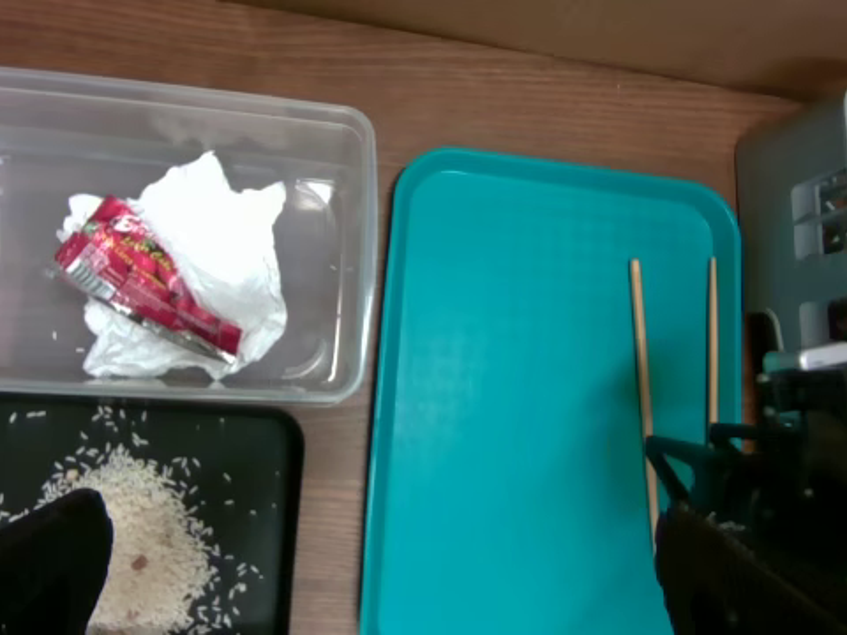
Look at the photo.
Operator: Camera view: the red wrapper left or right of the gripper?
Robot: left
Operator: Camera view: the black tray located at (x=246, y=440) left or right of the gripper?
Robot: left
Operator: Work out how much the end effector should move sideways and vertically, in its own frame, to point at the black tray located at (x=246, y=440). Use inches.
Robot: left by 4.1 inches, down by 7.6 inches
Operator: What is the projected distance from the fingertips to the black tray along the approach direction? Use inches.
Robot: 10.6 inches
